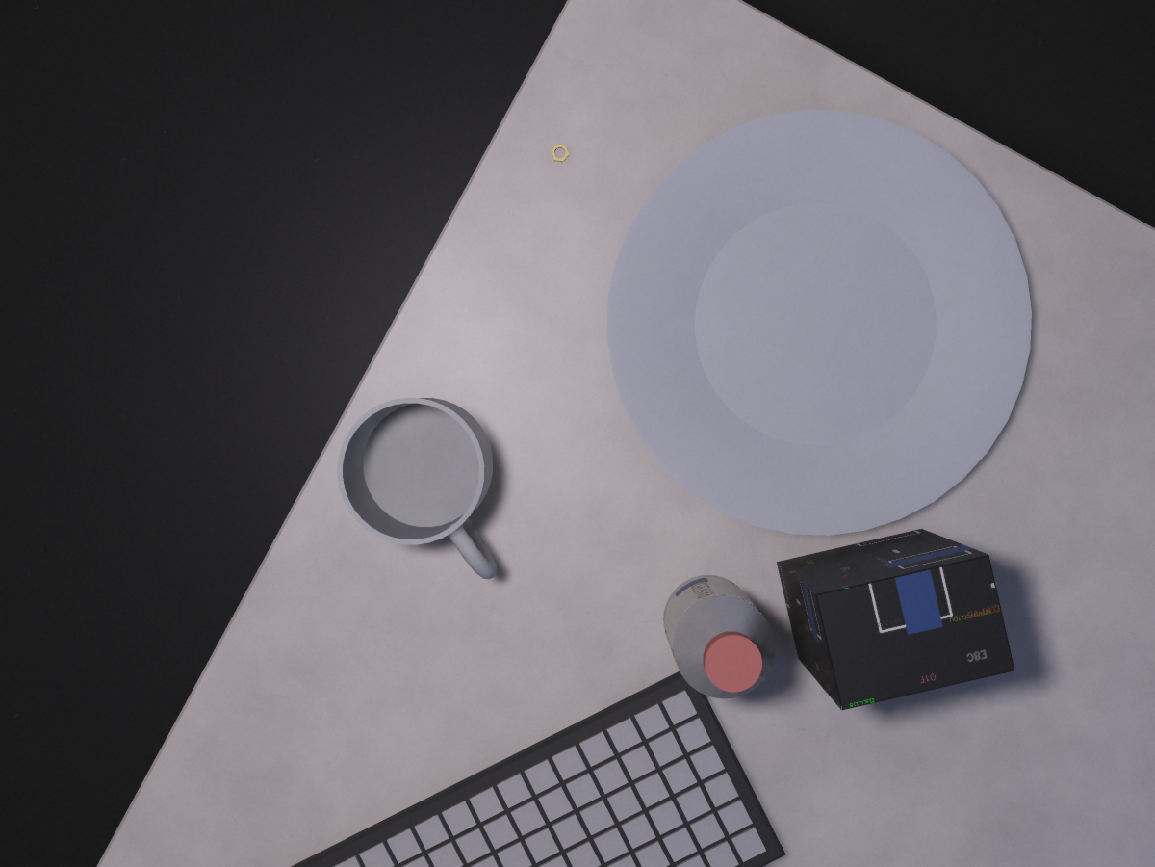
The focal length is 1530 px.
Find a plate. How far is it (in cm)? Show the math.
Position in the image: (819, 322)
Edge pixels: (790, 112), (847, 532)
Size in the image = √((847 - 790)² + (532 - 112)²) = 424 px
Actual size ≈ 25.8 cm
Distance = focal length · actual size / size in the image = 1530 · 25.8 / 424 = 93.1 cm
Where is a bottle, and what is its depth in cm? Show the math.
Position in the image: (718, 637)
Edge pixels: (675, 657), (761, 614)
Size in the image = √((761 - 675)² + (657 - 614)²) = 96 px
Actual size ≈ 5.3 cm
Distance = focal length · actual size / size in the image = 1530 · 5.3 / 96 = 84.5 cm
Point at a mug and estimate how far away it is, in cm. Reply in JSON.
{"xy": [419, 475], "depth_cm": 95.1}
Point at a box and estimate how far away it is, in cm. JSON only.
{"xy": [895, 617], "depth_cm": 79.7}
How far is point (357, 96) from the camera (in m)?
1.605
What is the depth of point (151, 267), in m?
1.609
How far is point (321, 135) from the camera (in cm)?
160.6
